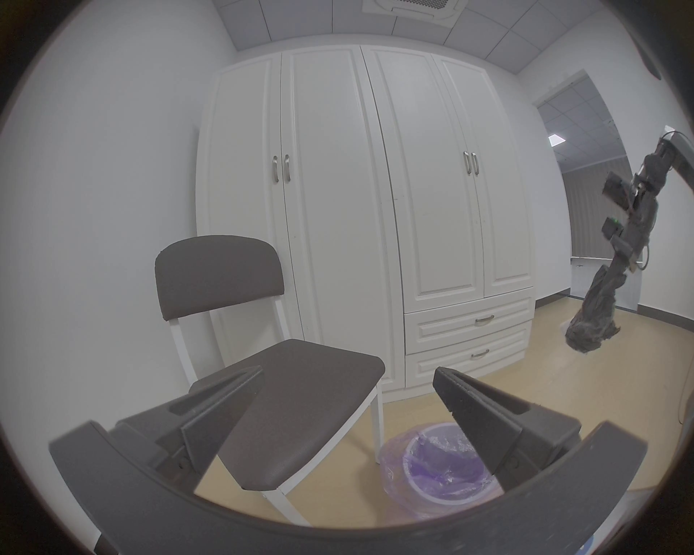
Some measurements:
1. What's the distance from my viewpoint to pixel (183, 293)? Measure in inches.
14.7 inches
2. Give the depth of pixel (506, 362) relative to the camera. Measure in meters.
0.792 meters
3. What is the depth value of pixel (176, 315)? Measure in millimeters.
355 millimeters
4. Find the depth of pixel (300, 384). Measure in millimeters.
364 millimeters
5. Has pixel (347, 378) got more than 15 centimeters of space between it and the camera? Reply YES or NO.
YES
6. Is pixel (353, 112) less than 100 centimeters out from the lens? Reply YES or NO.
YES
